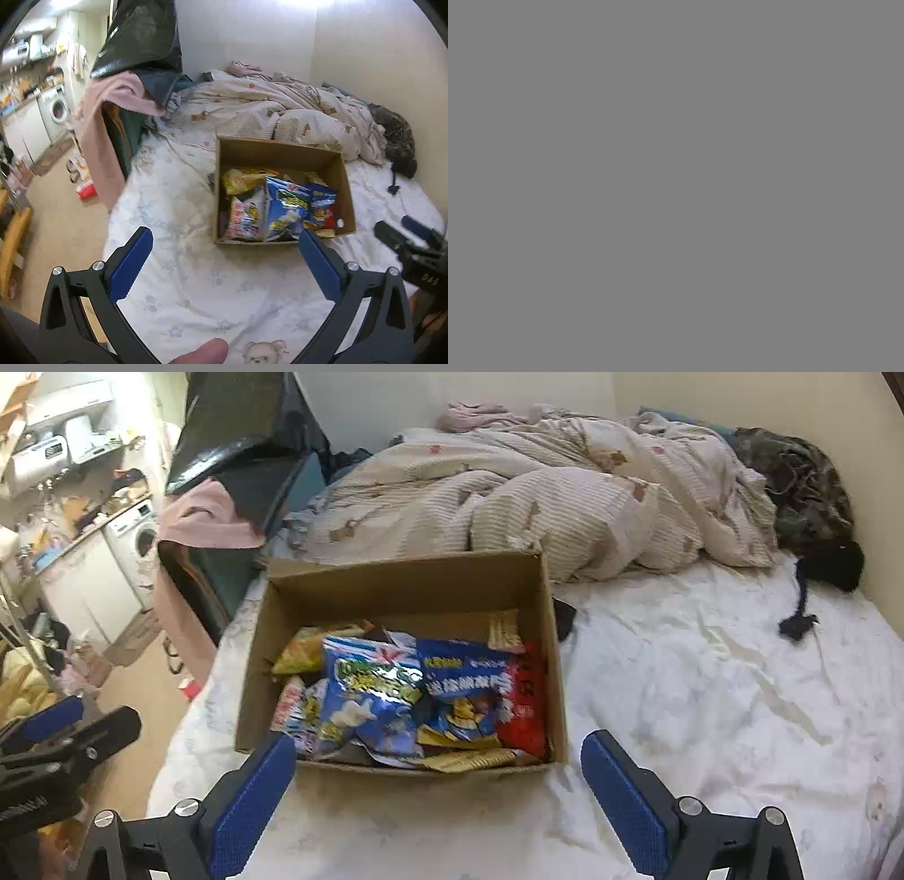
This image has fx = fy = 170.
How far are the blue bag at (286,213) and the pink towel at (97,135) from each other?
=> 0.575 meters
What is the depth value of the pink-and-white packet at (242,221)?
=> 0.273 meters
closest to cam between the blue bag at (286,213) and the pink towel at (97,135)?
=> The blue bag
